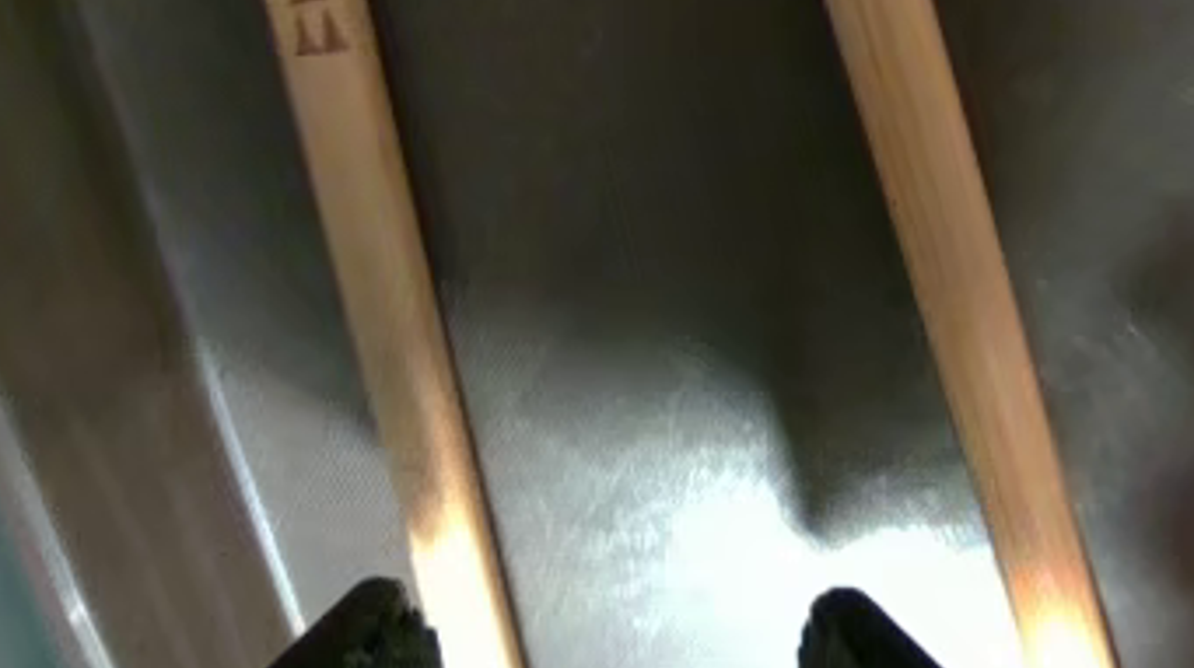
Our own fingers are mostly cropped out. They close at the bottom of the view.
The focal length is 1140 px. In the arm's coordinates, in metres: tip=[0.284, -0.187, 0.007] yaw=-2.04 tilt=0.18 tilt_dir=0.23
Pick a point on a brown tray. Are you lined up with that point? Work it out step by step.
Brown tray: at (639, 26)
Where the gripper would land: (617, 550)
Offset right in the picture ≈ 0.002 m
Offset up in the picture ≈ 0.050 m
Picture right, in the arm's axes = (cos(yaw), sin(yaw)) = (cos(-2.04), sin(-2.04)) = (-0.452, -0.892)
Picture up, in the arm's axes = (-sin(yaw), cos(yaw)) = (0.892, -0.452)
Move = offset right × picture right + offset up × picture up = 0.002 × (-0.452, -0.892) + 0.050 × (0.892, -0.452) = (0.044, -0.024) m
Goal = tip + move = (0.284, -0.187) + (0.044, -0.024) = (0.328, -0.211) m
Distance to move = √(0.044² + (-0.024)²) = 0.050 m
Lined up (within 0.02 m)? 0.050 ≥ 0.02, so no
